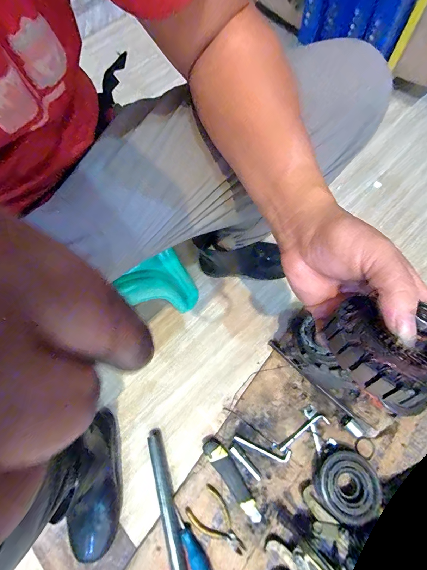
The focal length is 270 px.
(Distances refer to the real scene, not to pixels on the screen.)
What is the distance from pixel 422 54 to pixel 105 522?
1.389 m

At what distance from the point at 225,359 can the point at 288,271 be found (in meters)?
0.453

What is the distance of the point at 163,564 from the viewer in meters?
0.498

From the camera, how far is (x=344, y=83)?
0.312 m

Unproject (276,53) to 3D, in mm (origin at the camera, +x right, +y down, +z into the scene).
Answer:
(58, -216, 256)

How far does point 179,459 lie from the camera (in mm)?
572

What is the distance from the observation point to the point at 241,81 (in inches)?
9.97

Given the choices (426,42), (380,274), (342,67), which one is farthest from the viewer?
(426,42)

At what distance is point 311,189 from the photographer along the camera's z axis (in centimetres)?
21.7

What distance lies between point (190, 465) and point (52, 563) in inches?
12.14

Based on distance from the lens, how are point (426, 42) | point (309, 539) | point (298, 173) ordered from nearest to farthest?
point (298, 173), point (309, 539), point (426, 42)

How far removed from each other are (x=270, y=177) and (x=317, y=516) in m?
0.600

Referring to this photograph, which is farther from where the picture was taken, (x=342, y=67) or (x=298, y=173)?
(x=342, y=67)

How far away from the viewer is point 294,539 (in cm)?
49.7

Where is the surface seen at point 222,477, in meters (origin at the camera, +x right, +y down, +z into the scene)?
(0.018, 0.379, 0.541)

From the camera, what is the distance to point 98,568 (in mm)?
523

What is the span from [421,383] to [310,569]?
533mm

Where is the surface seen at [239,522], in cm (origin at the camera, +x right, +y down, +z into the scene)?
(4.9, 45.0, 52.0)

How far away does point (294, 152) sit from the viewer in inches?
9.11

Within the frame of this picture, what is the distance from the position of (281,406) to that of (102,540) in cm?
42.8

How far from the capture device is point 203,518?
1.735 ft

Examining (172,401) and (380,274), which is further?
(172,401)

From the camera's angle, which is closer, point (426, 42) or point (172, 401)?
point (172, 401)
